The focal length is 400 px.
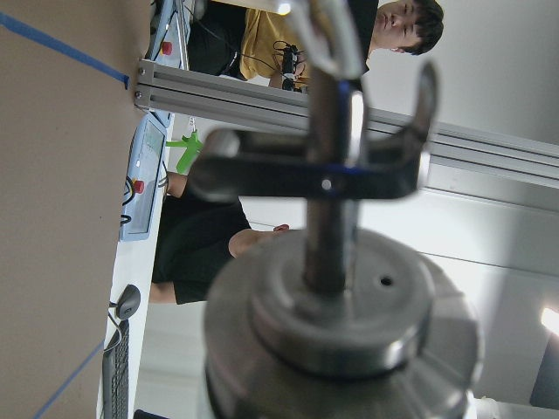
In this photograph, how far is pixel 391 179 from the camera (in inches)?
4.32

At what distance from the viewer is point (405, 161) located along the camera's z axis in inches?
4.35

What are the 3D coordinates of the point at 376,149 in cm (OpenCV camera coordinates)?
(2.8, -1.7, 11.6)

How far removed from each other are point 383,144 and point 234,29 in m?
1.551

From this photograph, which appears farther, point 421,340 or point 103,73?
point 103,73

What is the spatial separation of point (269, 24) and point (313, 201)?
1.567 metres

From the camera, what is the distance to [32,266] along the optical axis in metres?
0.394

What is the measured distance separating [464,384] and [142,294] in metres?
1.275

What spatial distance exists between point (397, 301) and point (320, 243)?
0.097ft

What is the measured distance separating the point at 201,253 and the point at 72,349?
1.038 m

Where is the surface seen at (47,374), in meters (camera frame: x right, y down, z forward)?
(-0.270, 0.194, 0.467)

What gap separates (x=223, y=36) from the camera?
1.475 metres

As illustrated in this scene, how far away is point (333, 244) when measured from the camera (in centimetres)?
11.7

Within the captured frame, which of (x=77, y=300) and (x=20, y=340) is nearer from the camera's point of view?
(x=20, y=340)

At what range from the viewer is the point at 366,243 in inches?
5.60

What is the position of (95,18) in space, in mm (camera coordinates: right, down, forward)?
(-197, -202, 429)

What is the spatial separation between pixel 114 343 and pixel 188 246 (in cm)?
58.6

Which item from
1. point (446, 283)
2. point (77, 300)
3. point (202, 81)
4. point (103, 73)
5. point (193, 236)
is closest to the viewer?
point (446, 283)

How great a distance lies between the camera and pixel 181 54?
40.41 inches

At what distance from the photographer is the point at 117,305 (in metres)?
1.021

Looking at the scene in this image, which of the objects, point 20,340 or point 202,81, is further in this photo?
point 202,81

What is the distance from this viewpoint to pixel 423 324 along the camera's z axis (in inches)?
4.60

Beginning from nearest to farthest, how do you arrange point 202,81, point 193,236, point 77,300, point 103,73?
point 103,73 < point 77,300 < point 202,81 < point 193,236
